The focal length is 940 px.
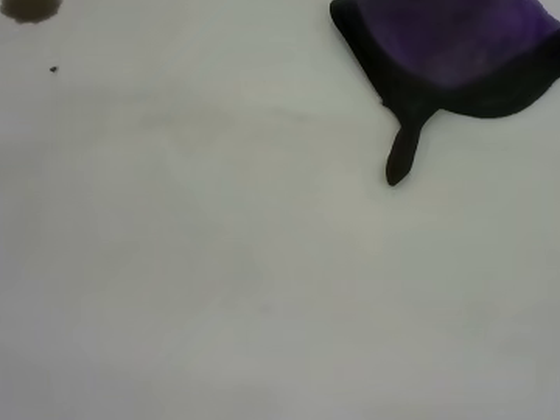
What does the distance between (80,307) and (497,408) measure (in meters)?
0.218

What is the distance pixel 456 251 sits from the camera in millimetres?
513

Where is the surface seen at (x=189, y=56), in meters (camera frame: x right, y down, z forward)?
(-0.055, -0.093, 0.575)

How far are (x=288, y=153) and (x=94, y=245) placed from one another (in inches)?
4.70

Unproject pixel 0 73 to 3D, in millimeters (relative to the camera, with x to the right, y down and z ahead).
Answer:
(-165, -81, 570)

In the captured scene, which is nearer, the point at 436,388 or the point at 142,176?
the point at 436,388

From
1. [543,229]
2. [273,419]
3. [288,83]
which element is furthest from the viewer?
[288,83]

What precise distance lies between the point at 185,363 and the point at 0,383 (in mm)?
90

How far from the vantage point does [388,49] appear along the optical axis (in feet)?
1.848

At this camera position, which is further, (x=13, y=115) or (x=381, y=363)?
(x=13, y=115)

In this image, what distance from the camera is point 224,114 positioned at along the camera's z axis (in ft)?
1.822

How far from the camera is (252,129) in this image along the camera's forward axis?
55.0cm

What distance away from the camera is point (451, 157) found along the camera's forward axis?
0.542 metres

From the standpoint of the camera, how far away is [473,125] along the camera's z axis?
55.2cm

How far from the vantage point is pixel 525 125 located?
1.812ft

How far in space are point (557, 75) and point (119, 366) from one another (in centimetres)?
30.6

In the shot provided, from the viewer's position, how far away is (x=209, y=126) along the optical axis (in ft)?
1.809

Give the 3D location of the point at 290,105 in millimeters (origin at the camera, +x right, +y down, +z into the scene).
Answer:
(6, -62, 558)

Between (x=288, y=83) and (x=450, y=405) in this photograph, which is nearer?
(x=450, y=405)

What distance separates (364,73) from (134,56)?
0.140m

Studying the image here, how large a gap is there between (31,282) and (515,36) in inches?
12.35

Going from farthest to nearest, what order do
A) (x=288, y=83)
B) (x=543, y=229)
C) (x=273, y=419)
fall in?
(x=288, y=83)
(x=543, y=229)
(x=273, y=419)

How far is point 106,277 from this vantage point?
0.507 m
